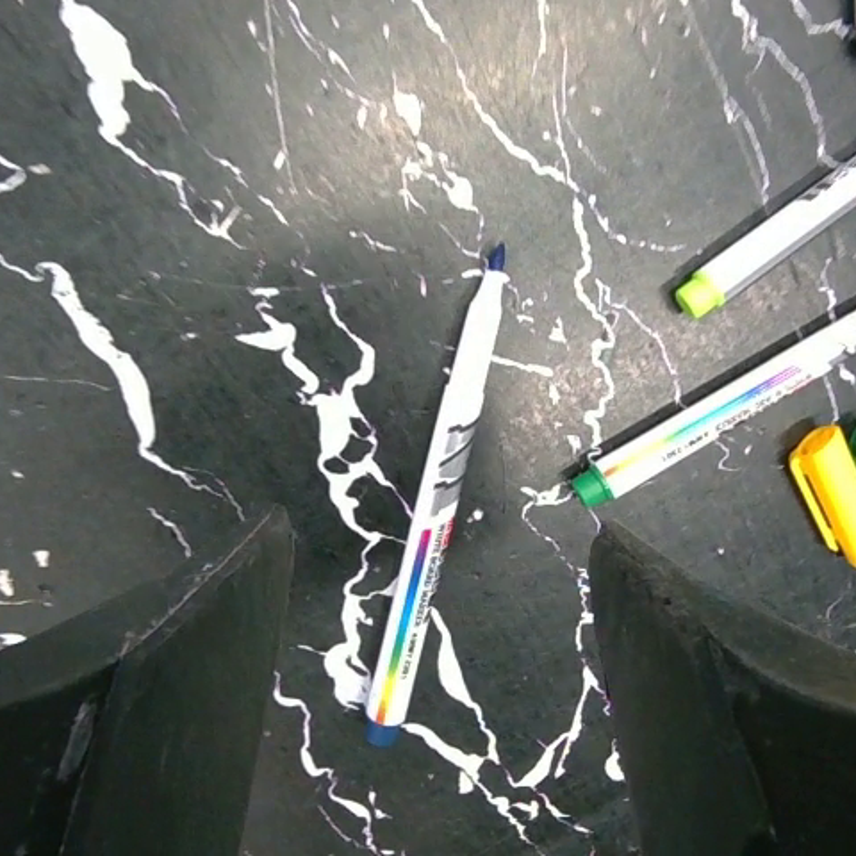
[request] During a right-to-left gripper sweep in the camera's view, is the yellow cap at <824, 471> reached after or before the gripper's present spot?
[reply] before
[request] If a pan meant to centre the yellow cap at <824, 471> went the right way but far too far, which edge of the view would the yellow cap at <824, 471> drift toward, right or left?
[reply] left
